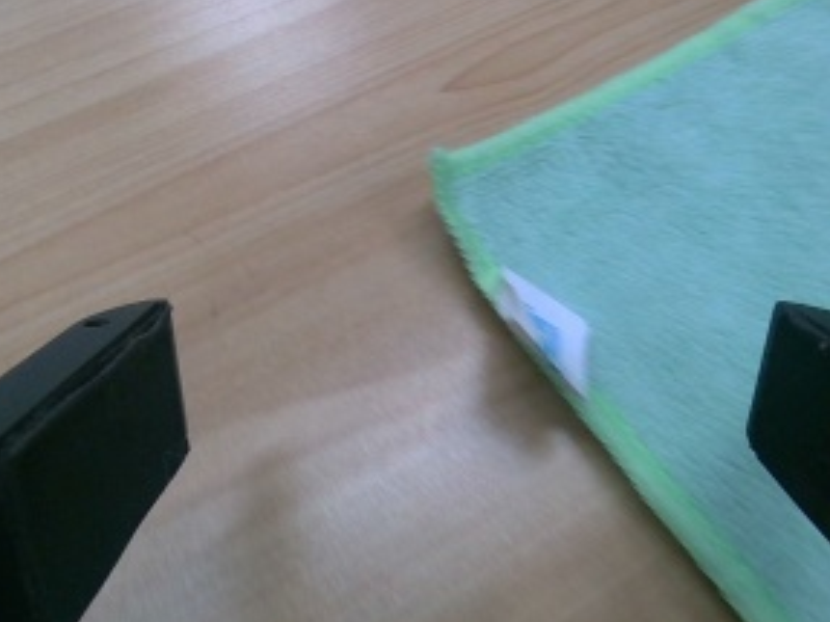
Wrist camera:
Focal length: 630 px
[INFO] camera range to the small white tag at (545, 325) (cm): 13.3
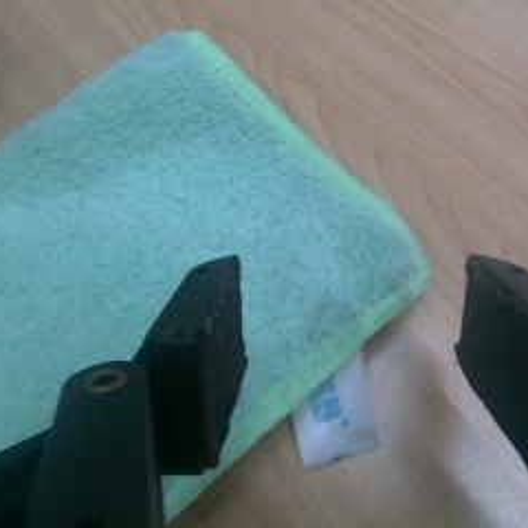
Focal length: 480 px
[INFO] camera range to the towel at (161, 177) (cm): 14.7
